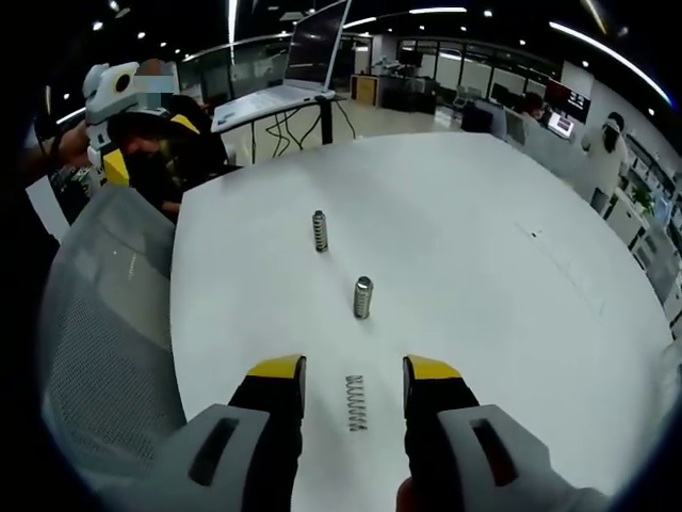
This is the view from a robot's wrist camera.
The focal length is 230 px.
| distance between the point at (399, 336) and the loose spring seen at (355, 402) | 0.08 meters. |
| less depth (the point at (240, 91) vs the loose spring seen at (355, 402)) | The loose spring seen at (355, 402). |
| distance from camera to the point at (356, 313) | 0.23 meters. |
